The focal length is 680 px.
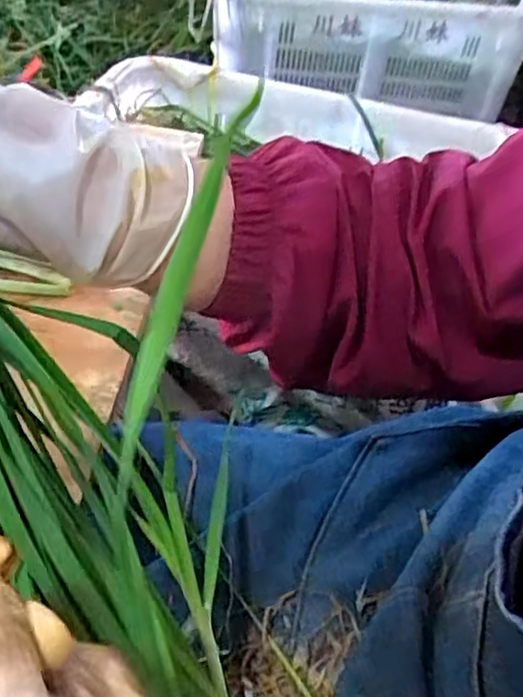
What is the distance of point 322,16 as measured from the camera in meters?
1.241

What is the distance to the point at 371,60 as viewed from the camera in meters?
1.304

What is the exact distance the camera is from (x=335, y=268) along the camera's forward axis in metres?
0.301

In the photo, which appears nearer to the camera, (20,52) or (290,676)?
(290,676)

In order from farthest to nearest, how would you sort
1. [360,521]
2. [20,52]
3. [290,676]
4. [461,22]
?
[20,52]
[461,22]
[360,521]
[290,676]

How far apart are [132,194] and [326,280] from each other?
9.2cm

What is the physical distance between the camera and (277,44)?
4.201 feet

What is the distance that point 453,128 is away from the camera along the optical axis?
3.202 ft

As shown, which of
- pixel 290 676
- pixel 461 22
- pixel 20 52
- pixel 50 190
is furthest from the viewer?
pixel 20 52

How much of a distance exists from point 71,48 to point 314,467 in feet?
4.751

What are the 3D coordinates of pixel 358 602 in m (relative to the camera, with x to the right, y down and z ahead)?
(0.057, 0.148, 0.388)

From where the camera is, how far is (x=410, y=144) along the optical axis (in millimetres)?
988

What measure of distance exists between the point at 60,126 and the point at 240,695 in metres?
0.291

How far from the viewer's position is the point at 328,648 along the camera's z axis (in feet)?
1.238

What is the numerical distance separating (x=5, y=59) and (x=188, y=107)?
2.396 ft

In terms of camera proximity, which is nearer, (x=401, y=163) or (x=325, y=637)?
(x=401, y=163)

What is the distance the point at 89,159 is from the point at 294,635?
0.281 meters

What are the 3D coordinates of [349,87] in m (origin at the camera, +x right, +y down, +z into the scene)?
(0.167, -0.495, 1.333)

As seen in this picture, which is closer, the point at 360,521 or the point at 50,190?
the point at 50,190

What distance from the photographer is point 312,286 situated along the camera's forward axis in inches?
11.85

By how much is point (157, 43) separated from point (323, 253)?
4.846 ft

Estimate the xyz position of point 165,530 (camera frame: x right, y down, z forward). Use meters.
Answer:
(-0.047, 0.089, 0.322)

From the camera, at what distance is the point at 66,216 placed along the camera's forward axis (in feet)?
0.847
